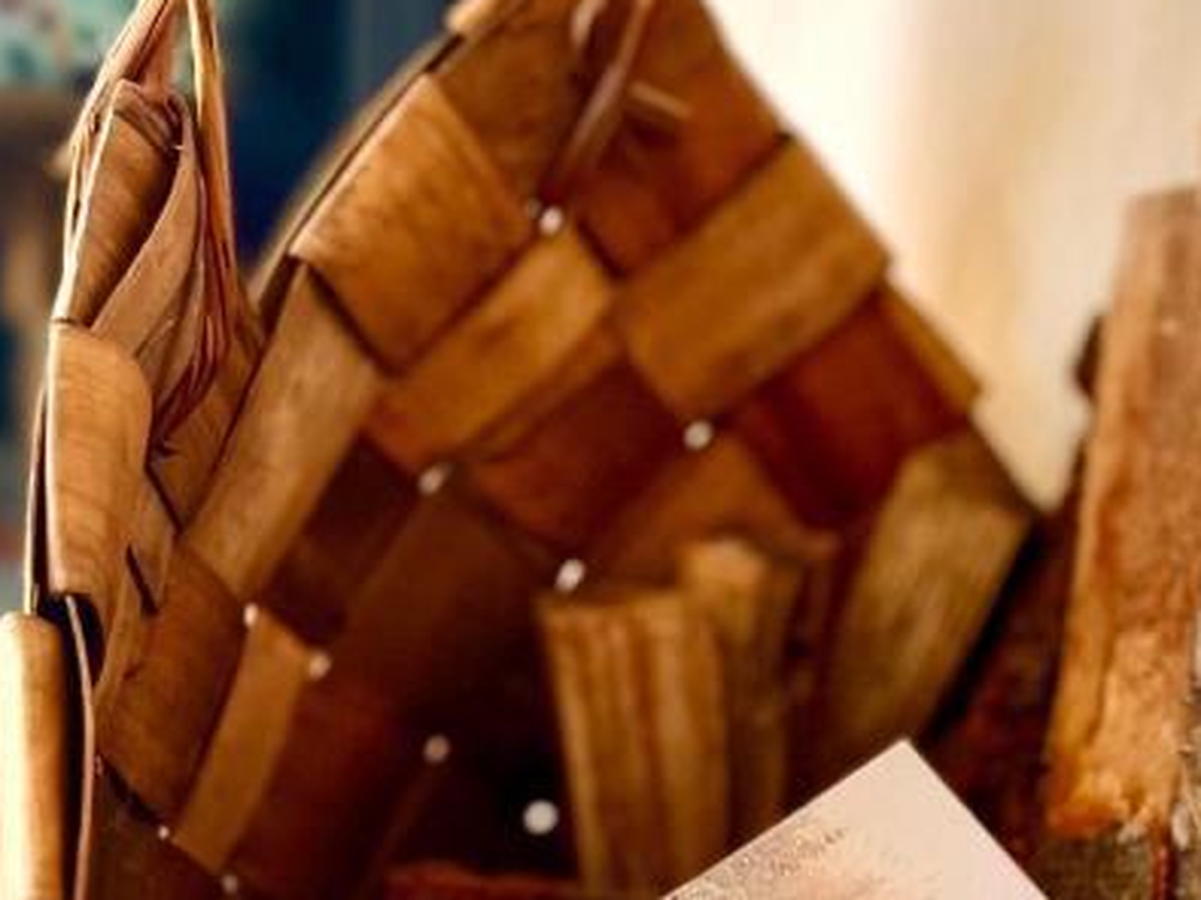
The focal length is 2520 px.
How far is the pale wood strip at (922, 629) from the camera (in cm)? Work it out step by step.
Edge pixels: (982, 437), (815, 785)
True span ≈ 10.6 cm
Span in pixels = sqrt((982 - 815)^2 + (785 - 437)^2) = 386 px
Distance = focal length * true span / span in pixels = 2520 * 10.6 / 386 = 69.2 cm
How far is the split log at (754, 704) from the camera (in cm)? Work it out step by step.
Edge pixels: (727, 537), (775, 822)
True span ≈ 7.7 cm
Span in pixels = sqrt((775 - 727)^2 + (822 - 537)^2) = 289 px
Distance = focal length * true span / span in pixels = 2520 * 7.7 / 289 = 67.1 cm
